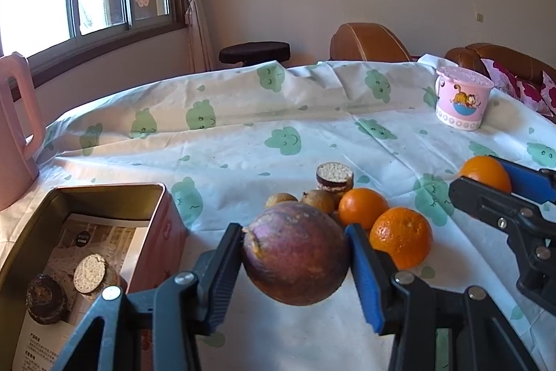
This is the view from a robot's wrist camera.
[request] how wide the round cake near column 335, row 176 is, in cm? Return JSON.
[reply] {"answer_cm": 3.3}
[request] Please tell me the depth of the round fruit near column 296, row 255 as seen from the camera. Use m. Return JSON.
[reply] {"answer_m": 0.090}
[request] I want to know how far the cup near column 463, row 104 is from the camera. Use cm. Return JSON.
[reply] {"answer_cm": 32.0}
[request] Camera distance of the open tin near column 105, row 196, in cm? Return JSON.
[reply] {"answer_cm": 17.9}
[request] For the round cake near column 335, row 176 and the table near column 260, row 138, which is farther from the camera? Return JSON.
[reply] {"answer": "table"}
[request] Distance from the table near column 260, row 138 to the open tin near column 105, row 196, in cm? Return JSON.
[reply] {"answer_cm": 19.7}
